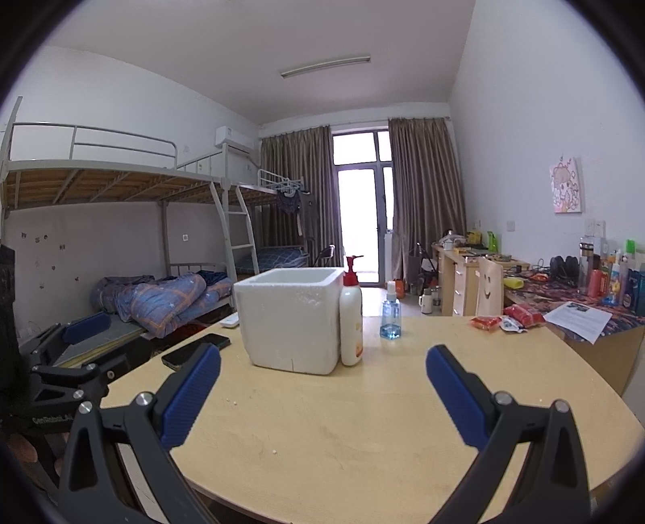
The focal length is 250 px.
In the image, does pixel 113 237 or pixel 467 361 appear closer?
pixel 467 361

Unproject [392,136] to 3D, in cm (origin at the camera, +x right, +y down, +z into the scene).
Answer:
(109.5, -216.9, 334.4)

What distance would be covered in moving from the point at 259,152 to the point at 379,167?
218.2 cm

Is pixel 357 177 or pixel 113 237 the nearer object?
pixel 113 237

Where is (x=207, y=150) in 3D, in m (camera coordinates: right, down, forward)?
(-1.625, -1.752, 2.879)

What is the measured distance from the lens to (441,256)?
2.581 metres

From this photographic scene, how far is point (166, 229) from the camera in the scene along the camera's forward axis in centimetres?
235.2

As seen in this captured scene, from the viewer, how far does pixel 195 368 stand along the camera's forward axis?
3.35 inches

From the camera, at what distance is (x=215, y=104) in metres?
2.838

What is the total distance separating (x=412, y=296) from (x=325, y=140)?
285.0 cm

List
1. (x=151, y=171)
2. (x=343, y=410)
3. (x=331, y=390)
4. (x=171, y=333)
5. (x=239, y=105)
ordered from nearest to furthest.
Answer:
(x=343, y=410) → (x=331, y=390) → (x=151, y=171) → (x=171, y=333) → (x=239, y=105)

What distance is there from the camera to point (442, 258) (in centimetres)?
251.6

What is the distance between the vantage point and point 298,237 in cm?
409.2

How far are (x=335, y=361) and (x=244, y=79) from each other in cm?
362.3

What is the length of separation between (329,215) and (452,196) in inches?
77.06

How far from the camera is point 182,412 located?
6.9 centimetres

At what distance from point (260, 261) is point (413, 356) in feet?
10.847

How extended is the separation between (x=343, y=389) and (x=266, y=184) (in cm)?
320.0

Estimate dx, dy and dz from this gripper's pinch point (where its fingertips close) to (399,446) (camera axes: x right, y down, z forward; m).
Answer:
(0.089, 0.166, 0.102)

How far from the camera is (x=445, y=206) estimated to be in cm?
331.0

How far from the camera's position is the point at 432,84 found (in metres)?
2.542

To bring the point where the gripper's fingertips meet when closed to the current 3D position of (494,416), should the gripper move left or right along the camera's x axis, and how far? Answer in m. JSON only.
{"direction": "right", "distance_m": 0.057}

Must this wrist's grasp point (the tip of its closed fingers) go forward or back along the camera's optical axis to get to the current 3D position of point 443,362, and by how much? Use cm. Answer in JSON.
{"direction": "back", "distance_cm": 3.8}

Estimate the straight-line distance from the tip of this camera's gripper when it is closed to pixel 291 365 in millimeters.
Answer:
316

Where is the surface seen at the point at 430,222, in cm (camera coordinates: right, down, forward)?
(161.4, -78.5, 342.4)

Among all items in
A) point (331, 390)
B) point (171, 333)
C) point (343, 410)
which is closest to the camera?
point (343, 410)

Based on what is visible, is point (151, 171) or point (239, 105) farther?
point (239, 105)
